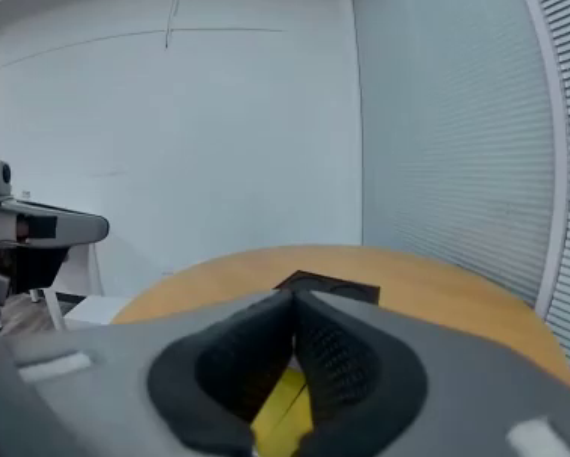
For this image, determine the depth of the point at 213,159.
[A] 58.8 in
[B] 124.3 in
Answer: A
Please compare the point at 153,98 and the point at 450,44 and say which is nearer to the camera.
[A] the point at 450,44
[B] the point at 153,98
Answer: A
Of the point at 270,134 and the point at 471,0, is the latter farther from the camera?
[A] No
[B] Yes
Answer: A
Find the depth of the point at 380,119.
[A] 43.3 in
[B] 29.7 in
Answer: A
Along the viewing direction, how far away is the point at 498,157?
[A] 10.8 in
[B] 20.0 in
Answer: B
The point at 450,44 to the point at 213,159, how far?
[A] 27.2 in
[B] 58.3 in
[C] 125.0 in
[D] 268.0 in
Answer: B
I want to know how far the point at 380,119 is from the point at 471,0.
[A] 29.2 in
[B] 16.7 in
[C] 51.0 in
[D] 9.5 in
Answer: A
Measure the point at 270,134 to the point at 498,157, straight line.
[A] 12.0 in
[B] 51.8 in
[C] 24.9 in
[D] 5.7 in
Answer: B
